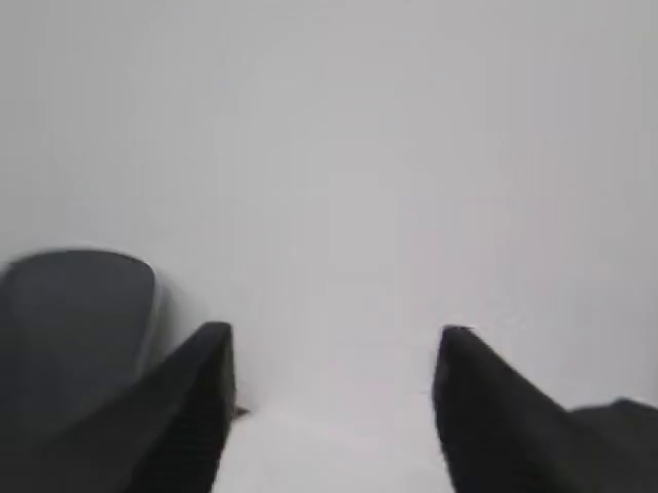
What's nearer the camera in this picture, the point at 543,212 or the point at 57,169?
The point at 543,212 is in front.
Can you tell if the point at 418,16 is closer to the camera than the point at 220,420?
No.
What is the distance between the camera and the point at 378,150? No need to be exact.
Maybe 783 millimetres.
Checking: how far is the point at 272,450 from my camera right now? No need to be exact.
Approximately 777 millimetres.
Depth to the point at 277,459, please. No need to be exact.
Close to 749 millimetres.
